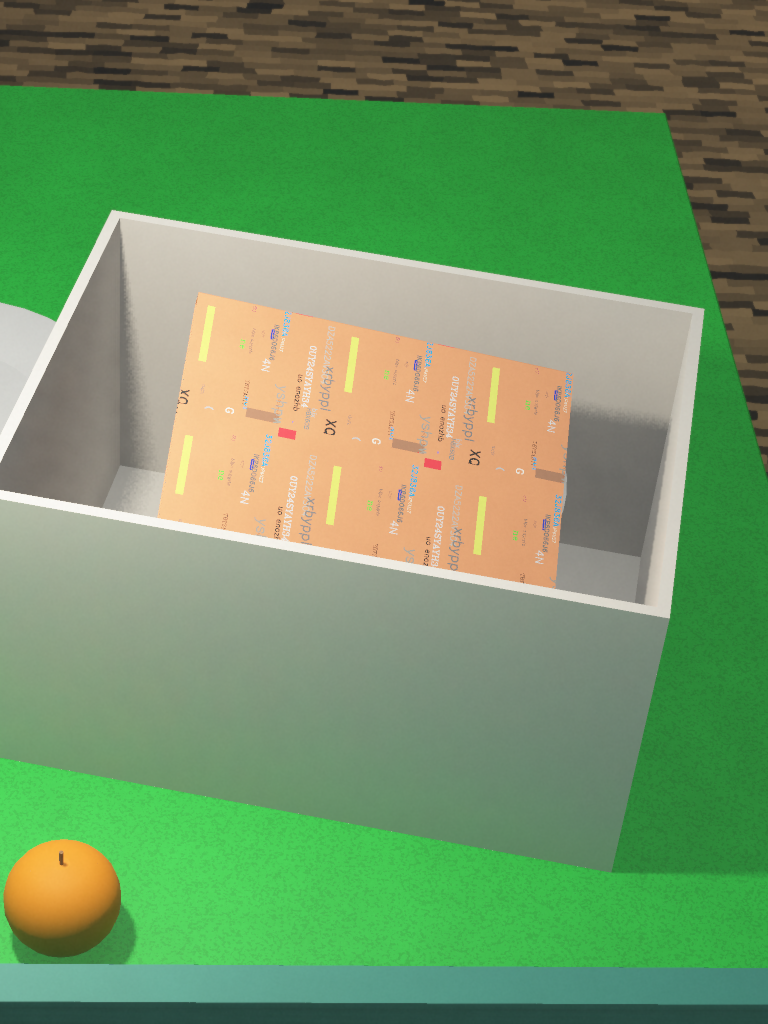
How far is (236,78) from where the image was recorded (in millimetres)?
3469

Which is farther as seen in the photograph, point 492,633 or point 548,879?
point 548,879

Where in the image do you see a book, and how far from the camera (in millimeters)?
(368, 443), 1323 millimeters

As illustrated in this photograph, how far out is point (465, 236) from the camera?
73.59 inches

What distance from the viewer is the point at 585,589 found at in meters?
1.544

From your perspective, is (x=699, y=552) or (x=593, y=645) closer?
(x=593, y=645)

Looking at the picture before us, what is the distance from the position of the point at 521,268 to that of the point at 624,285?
0.287 feet

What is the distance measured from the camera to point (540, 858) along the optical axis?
4.460 ft

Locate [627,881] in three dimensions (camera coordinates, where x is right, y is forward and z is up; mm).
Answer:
(150, 1352, -228)

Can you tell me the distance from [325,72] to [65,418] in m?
2.197

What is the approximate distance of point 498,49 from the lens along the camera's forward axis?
3.604 m

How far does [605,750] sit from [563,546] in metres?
0.311

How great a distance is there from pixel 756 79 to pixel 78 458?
7.811 ft

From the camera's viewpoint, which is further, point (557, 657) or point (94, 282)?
point (94, 282)

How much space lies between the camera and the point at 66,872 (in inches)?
49.02

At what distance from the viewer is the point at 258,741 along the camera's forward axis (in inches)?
52.57

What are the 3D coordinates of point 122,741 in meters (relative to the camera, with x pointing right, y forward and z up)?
(-0.162, 1.357, -0.142)

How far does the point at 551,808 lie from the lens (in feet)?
4.357
